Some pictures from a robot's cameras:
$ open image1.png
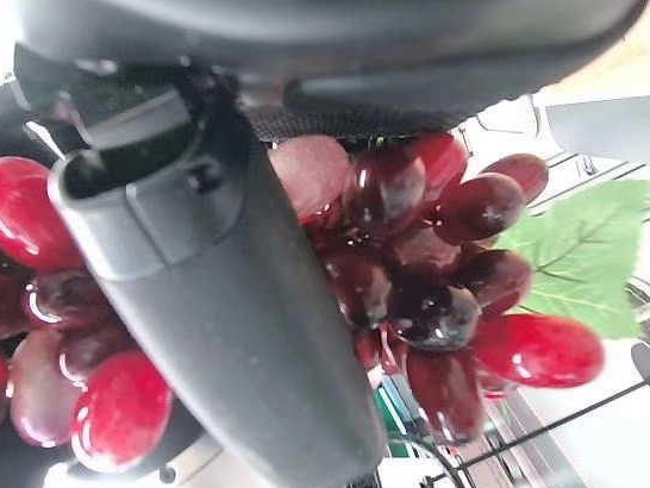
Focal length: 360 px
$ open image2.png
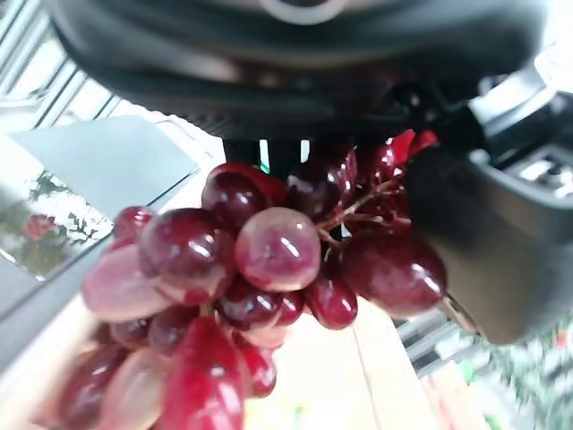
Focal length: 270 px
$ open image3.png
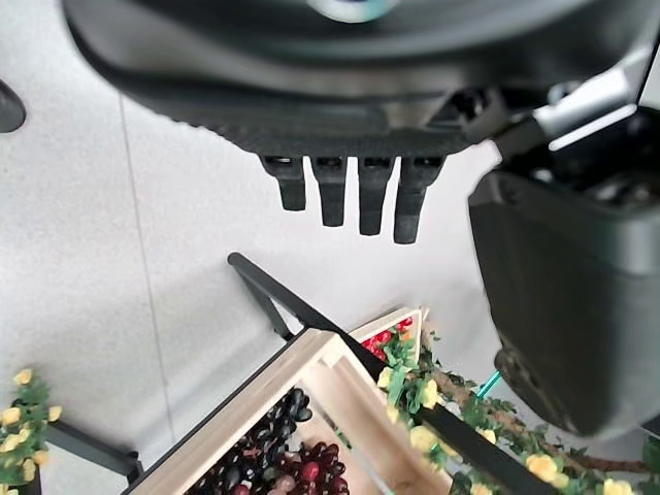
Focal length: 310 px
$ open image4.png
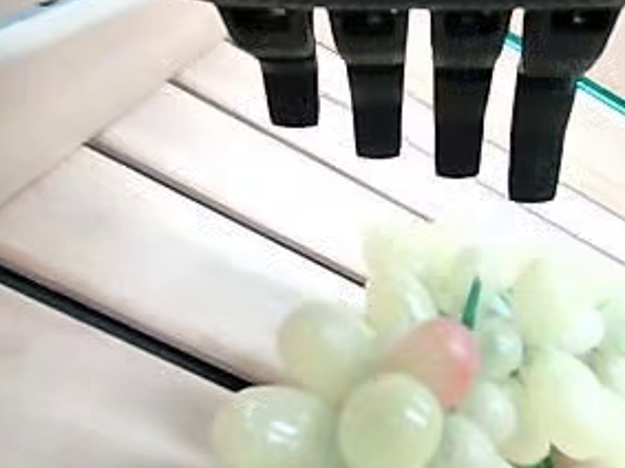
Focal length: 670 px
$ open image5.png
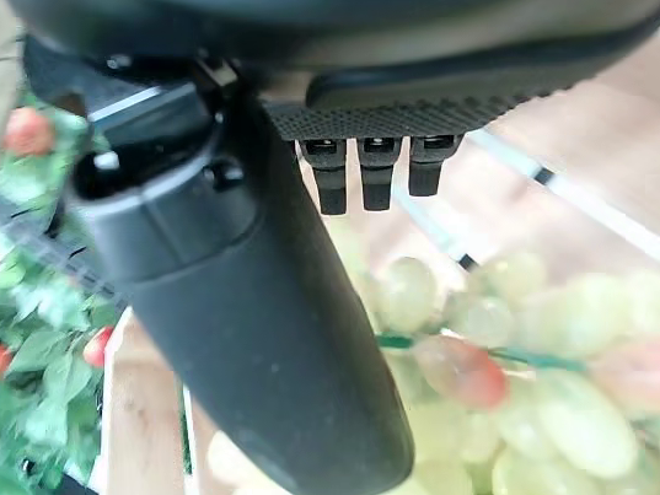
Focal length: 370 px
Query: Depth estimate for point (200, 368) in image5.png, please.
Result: 2.4 inches from the camera.
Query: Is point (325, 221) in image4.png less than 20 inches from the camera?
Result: Yes
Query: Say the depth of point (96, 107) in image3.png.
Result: It's 17.8 inches away.
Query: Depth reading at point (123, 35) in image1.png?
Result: Close to 1.8 inches.
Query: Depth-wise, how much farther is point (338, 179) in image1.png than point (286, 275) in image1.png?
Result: Around 1.1 inches, I think.
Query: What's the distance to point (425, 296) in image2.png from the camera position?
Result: The camera is 2.6 inches from point (425, 296) in image2.png.
